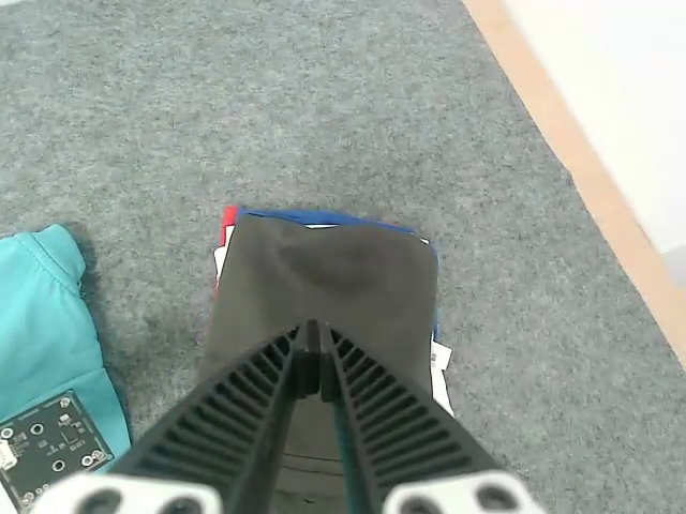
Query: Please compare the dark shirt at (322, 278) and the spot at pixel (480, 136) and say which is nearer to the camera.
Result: the dark shirt at (322, 278)
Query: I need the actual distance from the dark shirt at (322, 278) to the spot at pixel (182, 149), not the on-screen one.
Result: 7.1 inches
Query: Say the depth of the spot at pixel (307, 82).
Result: 17.6 inches
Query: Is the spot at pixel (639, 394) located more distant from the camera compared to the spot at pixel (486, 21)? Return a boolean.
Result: false
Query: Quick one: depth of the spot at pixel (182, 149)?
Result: 15.6 inches
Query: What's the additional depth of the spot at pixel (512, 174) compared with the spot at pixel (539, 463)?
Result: 3.8 inches
